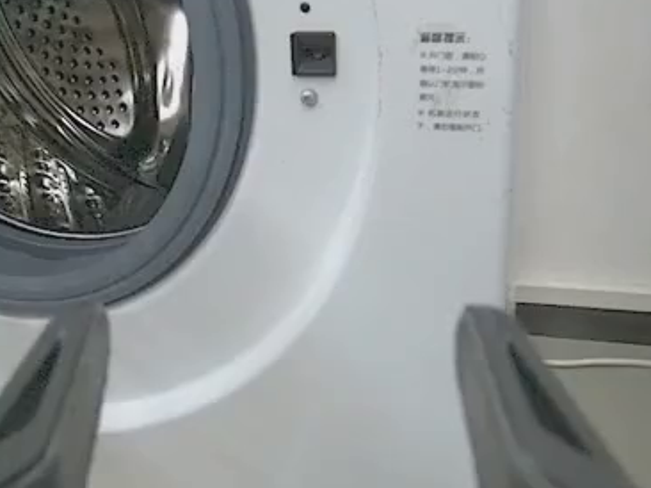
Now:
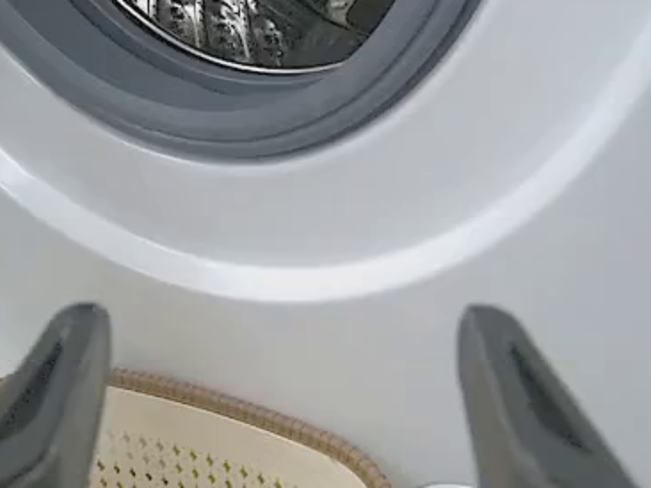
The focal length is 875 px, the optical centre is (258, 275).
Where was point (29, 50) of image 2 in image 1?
out of view
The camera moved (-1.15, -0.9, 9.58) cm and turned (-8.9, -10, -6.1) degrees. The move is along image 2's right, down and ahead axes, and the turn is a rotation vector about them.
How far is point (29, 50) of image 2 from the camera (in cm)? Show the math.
Match in image 1: out of view, so can't triangulate
Estimated depth ≈ 50.1 cm
